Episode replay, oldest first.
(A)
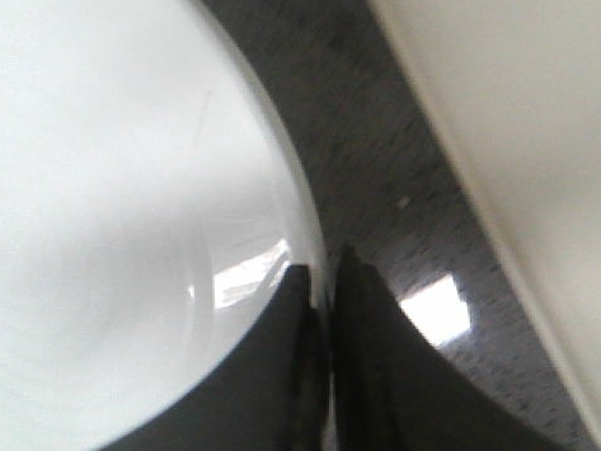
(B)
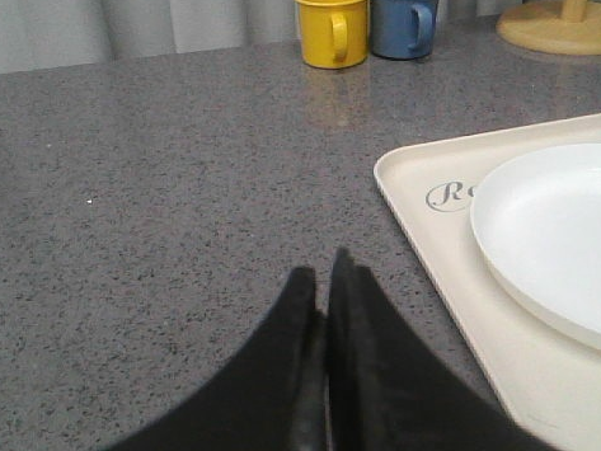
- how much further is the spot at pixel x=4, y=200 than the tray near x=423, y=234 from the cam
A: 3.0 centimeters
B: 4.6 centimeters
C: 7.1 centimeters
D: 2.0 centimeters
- C
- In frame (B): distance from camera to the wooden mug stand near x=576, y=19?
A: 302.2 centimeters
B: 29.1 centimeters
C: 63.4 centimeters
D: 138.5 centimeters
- C
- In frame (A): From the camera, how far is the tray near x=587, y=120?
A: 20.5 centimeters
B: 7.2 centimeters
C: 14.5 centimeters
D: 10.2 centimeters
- A
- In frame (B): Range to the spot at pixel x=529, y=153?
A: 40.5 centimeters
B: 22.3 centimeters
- A
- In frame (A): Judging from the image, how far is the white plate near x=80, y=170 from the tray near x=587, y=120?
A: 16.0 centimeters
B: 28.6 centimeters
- A
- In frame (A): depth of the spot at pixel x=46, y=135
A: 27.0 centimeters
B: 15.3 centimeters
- B
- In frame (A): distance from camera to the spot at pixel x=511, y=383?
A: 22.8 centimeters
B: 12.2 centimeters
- A
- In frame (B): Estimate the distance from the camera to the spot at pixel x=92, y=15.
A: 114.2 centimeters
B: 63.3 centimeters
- B
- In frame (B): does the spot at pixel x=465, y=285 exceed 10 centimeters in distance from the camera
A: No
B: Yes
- B
